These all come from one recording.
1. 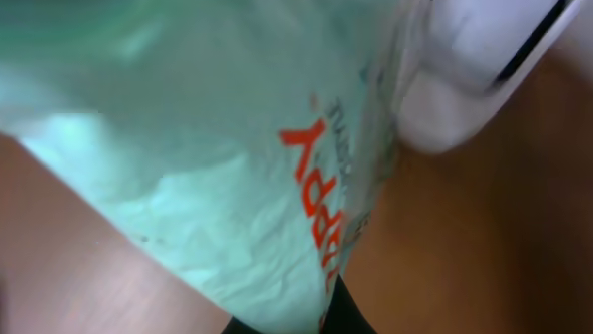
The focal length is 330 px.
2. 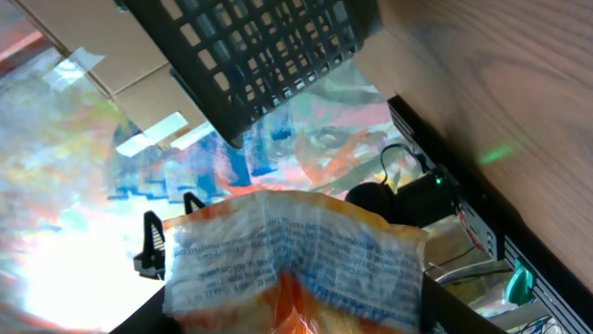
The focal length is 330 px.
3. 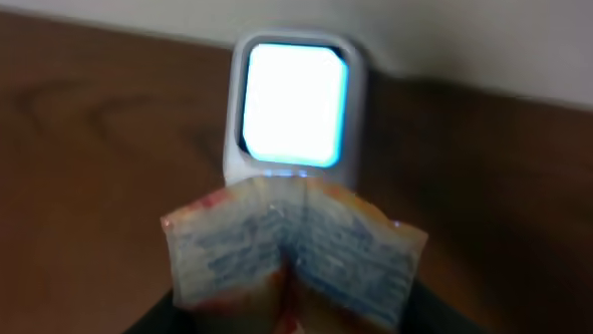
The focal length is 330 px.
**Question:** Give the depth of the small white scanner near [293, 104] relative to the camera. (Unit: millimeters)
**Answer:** Looks like 219 mm.

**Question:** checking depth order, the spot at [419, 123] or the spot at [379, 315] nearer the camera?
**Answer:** Pretty sure it's the spot at [379, 315].

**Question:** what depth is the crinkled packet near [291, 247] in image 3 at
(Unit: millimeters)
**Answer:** Around 73 mm.

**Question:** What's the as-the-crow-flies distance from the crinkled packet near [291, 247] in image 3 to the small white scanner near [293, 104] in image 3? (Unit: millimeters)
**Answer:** It's about 157 mm.

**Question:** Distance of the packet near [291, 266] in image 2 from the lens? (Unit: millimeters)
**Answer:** Roughly 76 mm.

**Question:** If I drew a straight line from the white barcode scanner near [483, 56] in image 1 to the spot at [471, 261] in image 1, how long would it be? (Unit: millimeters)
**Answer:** It comes to 156 mm.

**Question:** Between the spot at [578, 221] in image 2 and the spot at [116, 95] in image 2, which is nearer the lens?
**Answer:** The spot at [578, 221] in image 2, it seems.

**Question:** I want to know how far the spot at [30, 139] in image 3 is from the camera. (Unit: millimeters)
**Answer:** That's 310 mm.

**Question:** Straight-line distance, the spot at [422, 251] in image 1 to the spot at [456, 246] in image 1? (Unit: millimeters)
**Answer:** They're about 27 mm apart.

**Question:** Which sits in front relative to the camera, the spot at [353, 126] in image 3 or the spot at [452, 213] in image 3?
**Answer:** The spot at [353, 126] in image 3 is nearer the lens.

